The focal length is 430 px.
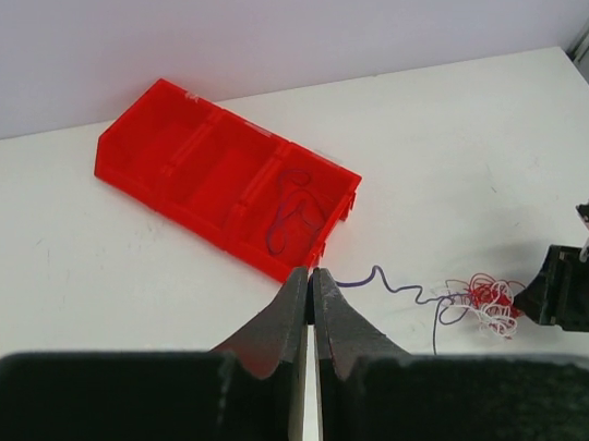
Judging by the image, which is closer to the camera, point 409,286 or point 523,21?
point 409,286

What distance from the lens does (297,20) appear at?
65.9cm

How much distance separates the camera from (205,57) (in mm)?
679

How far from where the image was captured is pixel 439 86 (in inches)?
30.96

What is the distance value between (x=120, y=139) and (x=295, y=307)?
2.063 ft

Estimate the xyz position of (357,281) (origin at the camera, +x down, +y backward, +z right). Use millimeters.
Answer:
(87, -608, 90)

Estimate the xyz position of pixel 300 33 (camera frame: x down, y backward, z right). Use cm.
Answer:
(-29.7, -68.0, 1.0)

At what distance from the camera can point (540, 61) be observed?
0.821m

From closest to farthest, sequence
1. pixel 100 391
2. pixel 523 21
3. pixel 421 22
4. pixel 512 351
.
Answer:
1. pixel 100 391
2. pixel 512 351
3. pixel 421 22
4. pixel 523 21

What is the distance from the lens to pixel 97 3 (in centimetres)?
56.9

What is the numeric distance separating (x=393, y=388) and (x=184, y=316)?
23.20 inches

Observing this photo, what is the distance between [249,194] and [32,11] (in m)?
0.357

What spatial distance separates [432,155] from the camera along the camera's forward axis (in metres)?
0.713

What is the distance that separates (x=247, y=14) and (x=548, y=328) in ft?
2.037

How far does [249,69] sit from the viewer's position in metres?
0.720

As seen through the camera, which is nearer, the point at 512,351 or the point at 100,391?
the point at 100,391

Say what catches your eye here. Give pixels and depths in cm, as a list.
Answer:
- bin (182, 204): 65.1 cm

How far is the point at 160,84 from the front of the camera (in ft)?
2.228
